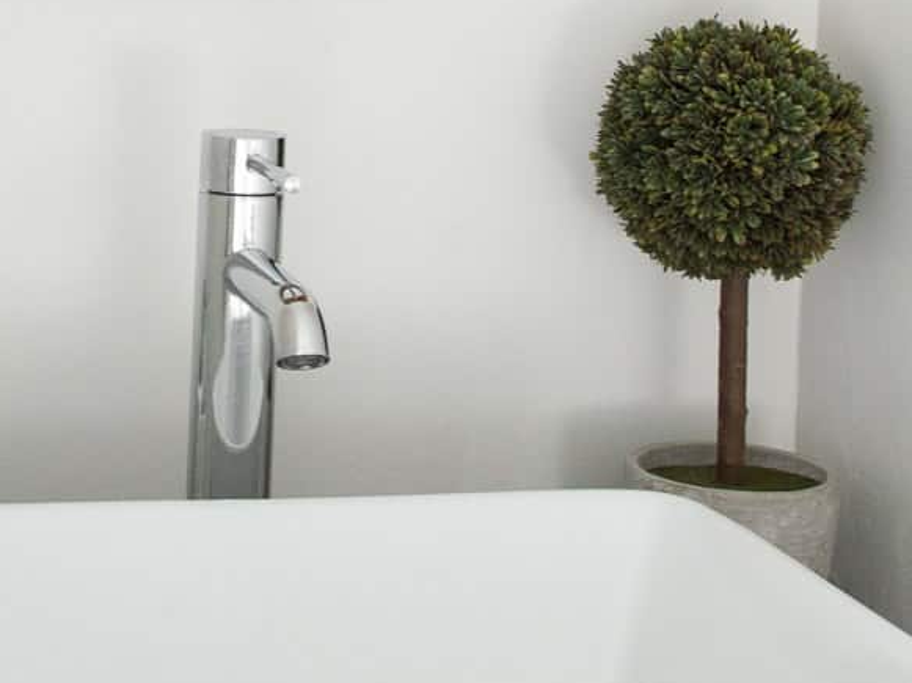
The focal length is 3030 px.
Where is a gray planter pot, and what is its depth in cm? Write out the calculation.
Location: (754, 511)
Endpoints: (630, 456), (837, 529)
Size in the image = sqrt((837 - 630)^2 + (529 - 456)^2) = 219 px
True size: about 11.7 cm
Depth = focal length * true size / size in the image = 3030 * 11.7 / 219 = 161.9 cm
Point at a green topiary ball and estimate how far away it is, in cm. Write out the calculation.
Location: (730, 151)
Endpoints: (601, 120), (862, 176)
Size in the image = sqrt((862 - 601)^2 + (176 - 120)^2) = 267 px
True size: about 14.3 cm
Depth = focal length * true size / size in the image = 3030 * 14.3 / 267 = 162.3 cm
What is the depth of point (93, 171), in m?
1.665
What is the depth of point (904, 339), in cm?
166.7
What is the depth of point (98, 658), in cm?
147.1
